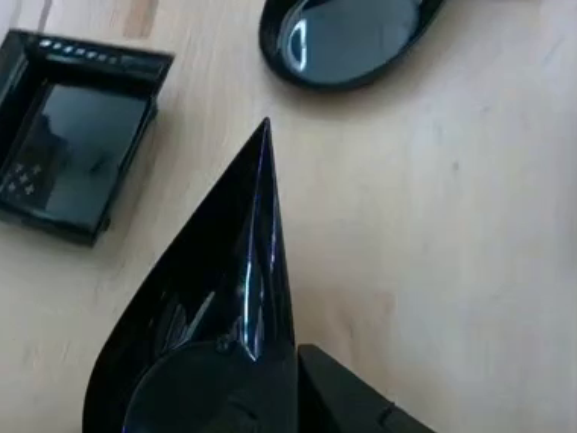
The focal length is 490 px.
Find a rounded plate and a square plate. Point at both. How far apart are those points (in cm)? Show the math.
Rounded plate: at (348, 35), depth ≈ 14.9 cm
Square plate: at (52, 135), depth ≈ 15.9 cm
Difference across the image ≈ 9.8 cm
Depth difference = 15.9 − 14.9 = 1.0 cm
Straight-line distance = √(difference across the image² + depth difference²) = √(9.8² + 1.0²) = 9.9 cm
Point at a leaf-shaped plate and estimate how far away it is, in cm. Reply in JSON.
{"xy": [207, 328], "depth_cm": 11.6}
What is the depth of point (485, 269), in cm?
12.7
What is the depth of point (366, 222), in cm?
13.7
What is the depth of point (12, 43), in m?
0.160
